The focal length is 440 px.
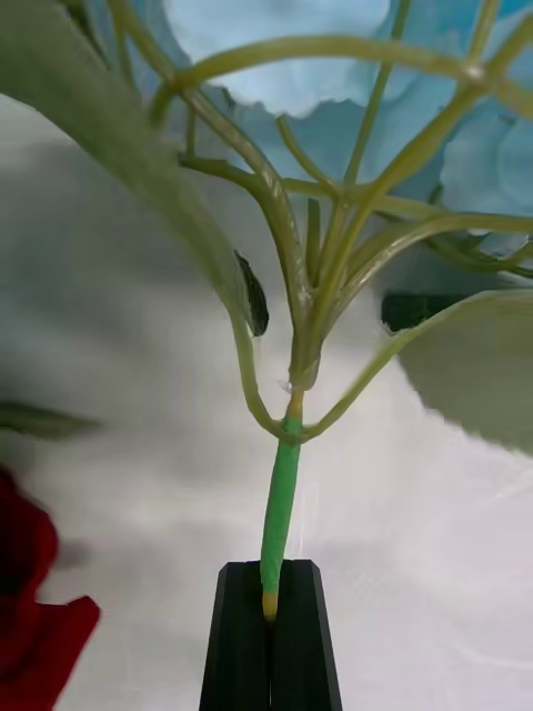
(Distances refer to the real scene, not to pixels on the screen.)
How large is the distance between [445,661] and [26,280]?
175 millimetres

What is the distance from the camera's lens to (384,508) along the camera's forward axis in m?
0.131

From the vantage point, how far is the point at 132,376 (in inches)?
4.99

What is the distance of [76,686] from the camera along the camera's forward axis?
148 millimetres

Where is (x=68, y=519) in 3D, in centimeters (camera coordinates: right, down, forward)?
(-6.1, 5.1, 13.6)

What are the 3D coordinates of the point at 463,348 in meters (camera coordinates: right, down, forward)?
(0.057, -0.002, 0.122)

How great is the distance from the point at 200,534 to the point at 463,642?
0.091m

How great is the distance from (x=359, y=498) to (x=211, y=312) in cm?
7.0

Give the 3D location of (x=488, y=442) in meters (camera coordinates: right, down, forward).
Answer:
(0.066, 0.025, 0.125)

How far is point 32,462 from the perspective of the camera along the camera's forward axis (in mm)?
133

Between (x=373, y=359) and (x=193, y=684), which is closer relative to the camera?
(x=373, y=359)

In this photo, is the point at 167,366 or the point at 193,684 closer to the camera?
the point at 167,366

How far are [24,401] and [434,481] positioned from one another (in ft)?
0.407

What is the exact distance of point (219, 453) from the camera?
130 millimetres

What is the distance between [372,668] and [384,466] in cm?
7.1

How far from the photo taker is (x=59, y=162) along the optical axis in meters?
0.116

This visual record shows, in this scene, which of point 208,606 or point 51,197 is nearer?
point 51,197

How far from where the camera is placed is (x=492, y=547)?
132 mm

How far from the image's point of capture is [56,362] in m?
0.127

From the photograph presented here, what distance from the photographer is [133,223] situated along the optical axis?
119mm

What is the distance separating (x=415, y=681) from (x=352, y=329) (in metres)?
0.119
